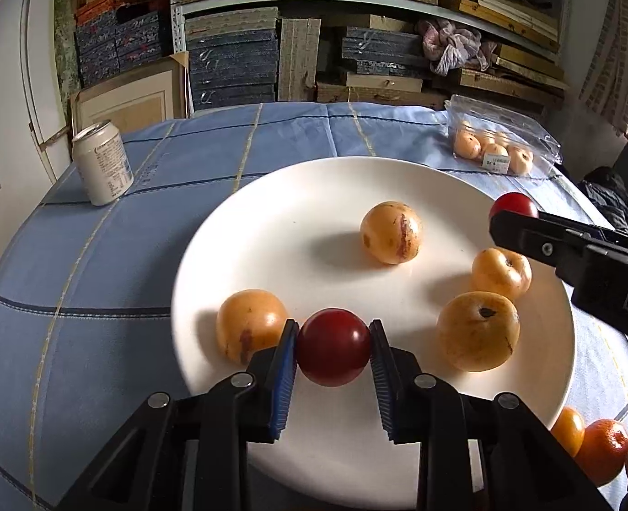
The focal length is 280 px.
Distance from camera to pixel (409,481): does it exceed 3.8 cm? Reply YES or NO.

YES

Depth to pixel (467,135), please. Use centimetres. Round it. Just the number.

33

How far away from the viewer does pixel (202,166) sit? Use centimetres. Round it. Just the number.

31

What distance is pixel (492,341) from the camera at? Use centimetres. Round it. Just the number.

11

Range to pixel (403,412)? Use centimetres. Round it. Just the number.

7

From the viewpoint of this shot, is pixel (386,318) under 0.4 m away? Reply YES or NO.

YES

